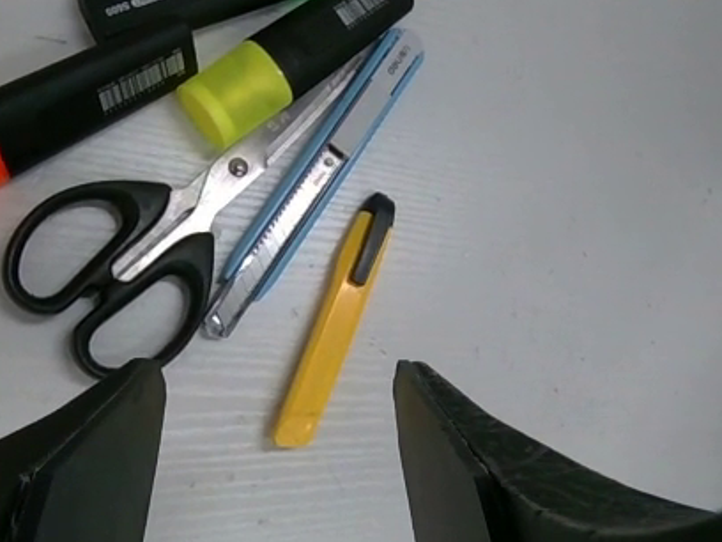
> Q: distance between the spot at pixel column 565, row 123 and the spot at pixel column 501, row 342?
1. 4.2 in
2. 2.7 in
1.
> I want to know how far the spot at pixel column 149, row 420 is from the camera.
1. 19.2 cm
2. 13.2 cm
2.
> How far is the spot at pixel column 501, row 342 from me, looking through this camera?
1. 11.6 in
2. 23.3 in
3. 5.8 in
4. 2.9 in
1.
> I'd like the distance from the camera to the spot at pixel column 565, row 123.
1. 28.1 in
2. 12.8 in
2.
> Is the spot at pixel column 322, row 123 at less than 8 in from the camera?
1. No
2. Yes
1.
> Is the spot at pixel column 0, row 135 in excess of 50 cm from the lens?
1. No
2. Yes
1.
